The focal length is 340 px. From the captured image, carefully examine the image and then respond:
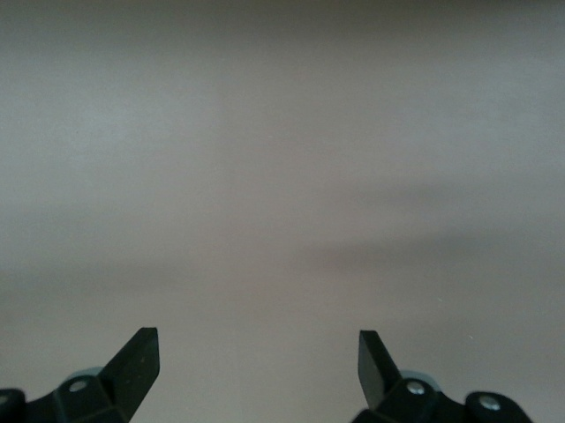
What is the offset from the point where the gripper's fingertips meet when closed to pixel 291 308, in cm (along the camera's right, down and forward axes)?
(2.1, 8.0, 33.1)

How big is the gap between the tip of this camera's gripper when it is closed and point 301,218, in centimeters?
31.4

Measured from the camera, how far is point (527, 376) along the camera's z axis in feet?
1.703

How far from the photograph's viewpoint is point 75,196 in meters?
0.463

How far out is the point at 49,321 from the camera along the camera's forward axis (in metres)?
0.493

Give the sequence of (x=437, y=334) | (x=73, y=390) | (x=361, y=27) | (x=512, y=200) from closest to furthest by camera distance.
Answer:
(x=73, y=390) → (x=361, y=27) → (x=512, y=200) → (x=437, y=334)

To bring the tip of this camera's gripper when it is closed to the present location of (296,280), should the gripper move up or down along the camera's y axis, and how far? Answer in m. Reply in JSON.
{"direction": "down", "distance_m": 0.037}

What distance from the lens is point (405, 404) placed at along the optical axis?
0.315 feet

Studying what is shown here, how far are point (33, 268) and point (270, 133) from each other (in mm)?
386

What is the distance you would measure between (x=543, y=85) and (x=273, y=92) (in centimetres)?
35.6

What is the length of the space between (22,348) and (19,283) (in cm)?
10.2

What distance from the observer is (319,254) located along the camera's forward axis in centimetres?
48.1

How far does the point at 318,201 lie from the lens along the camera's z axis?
1.536 ft

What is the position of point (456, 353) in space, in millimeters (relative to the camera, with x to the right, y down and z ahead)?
(260, 213, 511)

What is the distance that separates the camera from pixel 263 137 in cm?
45.3

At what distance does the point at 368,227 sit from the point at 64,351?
1.576 ft

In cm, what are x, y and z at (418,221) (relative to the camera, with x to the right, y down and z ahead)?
(18.6, 1.2, 47.5)

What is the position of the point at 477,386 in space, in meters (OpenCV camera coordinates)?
(0.296, 0.268, 0.521)

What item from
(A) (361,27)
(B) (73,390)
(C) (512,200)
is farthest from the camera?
(C) (512,200)

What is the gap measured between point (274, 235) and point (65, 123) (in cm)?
31.4

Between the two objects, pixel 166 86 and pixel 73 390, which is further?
pixel 166 86

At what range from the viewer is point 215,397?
0.519 meters

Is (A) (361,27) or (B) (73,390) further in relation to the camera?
(A) (361,27)

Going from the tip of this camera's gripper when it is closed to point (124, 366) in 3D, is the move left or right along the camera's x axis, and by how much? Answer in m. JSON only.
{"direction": "left", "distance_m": 0.045}

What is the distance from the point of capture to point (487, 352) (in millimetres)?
511

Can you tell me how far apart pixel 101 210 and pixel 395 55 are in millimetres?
442

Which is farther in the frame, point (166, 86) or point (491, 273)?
point (491, 273)
